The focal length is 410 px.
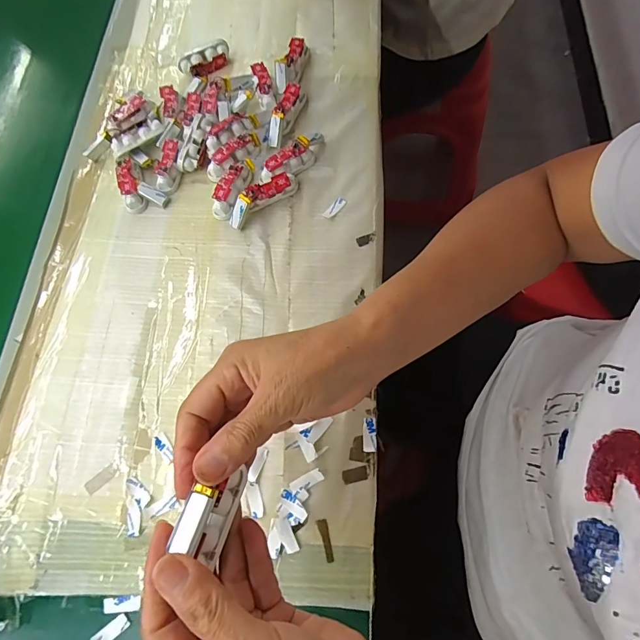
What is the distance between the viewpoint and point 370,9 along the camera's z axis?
0.495 metres

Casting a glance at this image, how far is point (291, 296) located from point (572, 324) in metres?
0.283

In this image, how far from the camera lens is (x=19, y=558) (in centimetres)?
31.4

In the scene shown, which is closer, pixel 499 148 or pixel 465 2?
pixel 465 2

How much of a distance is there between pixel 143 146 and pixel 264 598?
0.431 meters

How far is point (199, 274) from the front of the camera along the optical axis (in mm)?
390

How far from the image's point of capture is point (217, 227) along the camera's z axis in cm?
40.5

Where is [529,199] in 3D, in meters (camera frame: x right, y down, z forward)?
(0.154, -0.088, 0.299)

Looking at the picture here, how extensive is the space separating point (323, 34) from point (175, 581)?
0.552 m

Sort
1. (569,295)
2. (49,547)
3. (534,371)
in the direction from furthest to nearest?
(569,295) > (534,371) > (49,547)

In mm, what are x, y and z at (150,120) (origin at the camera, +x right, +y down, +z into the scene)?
(-181, -213, 438)

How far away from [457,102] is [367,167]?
573mm

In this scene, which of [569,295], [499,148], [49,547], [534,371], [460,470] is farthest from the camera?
[499,148]

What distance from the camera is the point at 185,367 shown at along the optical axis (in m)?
0.358

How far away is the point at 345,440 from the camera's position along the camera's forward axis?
0.326 metres

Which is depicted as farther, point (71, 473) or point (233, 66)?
point (233, 66)

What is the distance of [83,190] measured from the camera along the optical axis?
43.1cm

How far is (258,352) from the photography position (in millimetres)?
239

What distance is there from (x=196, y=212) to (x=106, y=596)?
335 mm

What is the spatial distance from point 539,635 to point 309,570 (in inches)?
8.30

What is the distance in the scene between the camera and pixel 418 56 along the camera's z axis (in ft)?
2.410

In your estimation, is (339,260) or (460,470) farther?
(460,470)

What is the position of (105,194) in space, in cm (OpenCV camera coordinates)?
(-22.4, -13.1, 42.8)
